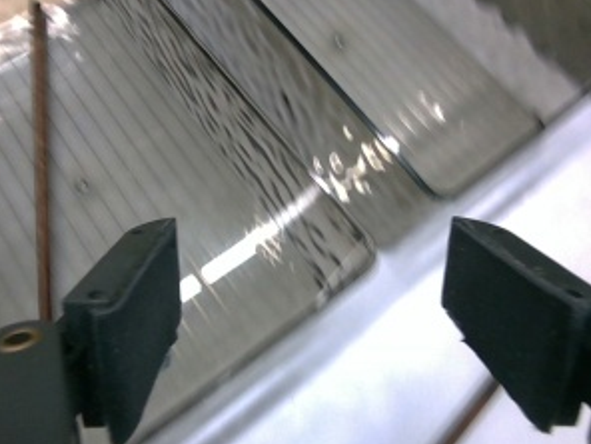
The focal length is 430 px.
**Question:** Tell me the distance from the viewpoint to the surface at [154, 341]. Measure in centimeters.
**Answer:** 8.2 cm

**Question:** I'm trying to figure out if the surface at [246, 143] or the surface at [408, 31] is closer to the camera. Which?
**Answer:** the surface at [246, 143]

**Question:** Looking at this photo, what's the depth of the surface at [466, 1]? Measure in centimeters.
**Answer:** 28.1 cm

